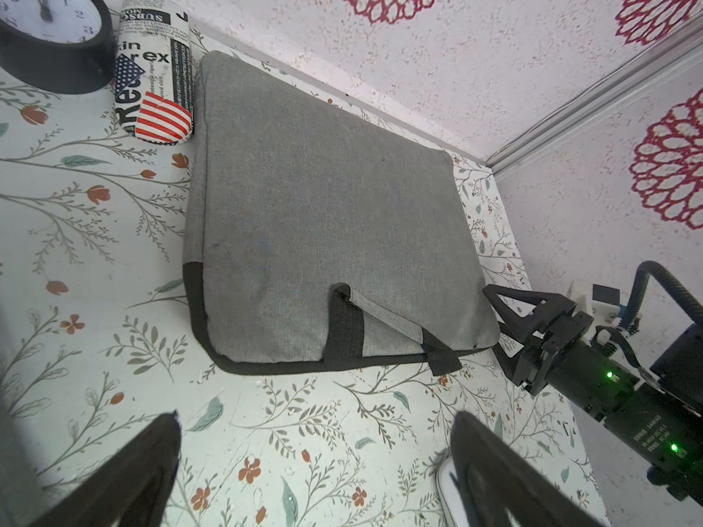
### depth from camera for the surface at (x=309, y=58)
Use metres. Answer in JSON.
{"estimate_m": 0.415}

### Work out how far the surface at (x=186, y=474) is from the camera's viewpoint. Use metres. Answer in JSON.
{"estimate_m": 0.189}

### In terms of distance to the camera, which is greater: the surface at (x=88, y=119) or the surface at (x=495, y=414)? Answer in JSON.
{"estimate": "surface at (x=495, y=414)"}

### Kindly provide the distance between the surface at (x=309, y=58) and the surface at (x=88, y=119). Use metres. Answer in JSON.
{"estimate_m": 0.296}

